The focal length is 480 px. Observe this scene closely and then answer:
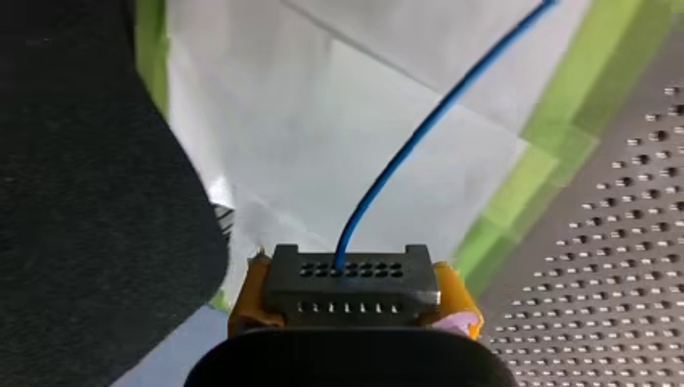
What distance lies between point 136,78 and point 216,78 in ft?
0.384

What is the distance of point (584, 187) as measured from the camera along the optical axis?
37.7 centimetres

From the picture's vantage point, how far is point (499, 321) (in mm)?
479

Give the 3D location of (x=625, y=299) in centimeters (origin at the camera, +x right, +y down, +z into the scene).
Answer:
(23.3, 7.6, 40.4)

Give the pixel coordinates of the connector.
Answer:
(352, 279)

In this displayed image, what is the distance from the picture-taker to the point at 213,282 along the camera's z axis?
65.8 centimetres

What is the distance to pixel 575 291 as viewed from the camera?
42.3 cm

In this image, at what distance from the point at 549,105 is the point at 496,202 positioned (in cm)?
9.4

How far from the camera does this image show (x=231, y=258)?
0.680 m

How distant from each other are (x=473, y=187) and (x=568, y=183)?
0.076 metres

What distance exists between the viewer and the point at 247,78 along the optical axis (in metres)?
0.496

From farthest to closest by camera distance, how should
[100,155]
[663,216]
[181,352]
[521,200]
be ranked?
[181,352] → [100,155] → [521,200] → [663,216]

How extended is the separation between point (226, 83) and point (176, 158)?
138mm

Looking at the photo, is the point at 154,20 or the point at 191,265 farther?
the point at 191,265

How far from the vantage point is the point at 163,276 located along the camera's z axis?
1.931 ft

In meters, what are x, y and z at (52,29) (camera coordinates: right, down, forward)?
(-0.289, -0.176, 0.482)

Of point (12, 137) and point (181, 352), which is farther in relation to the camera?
point (181, 352)

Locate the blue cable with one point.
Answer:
[420,137]

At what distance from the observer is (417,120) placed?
42.3 cm
